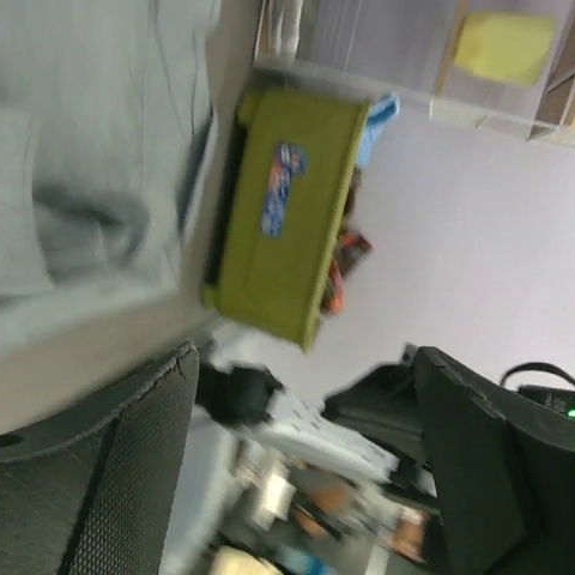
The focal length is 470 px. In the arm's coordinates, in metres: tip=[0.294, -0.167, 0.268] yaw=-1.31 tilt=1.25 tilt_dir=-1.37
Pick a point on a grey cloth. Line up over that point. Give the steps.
Grey cloth: at (106, 77)
Going straight down, the gripper lands: left of the image
Error right in the image ≈ 0.219 m
Error up in the image ≈ -0.070 m
Image right, in the arm's axes = (cos(yaw), sin(yaw)) = (cos(-1.31), sin(-1.31)) = (0.258, -0.966)
Image up, in the arm's axes = (-sin(yaw), cos(yaw)) = (0.966, 0.258)
Move = error right * image right + error up * image up = 0.219 * (0.258, -0.966) + (-0.070) * (0.966, 0.258) = (-0.011, -0.230) m
Goal = tip + move = (0.294, -0.167) + (-0.011, -0.230) = (0.283, -0.397) m
Length of the move = sqrt((-0.011)^2 + (-0.230)^2) = 0.230 m
Lined up to begin with (within 0.02 m)? 0.230 >= 0.02, so no
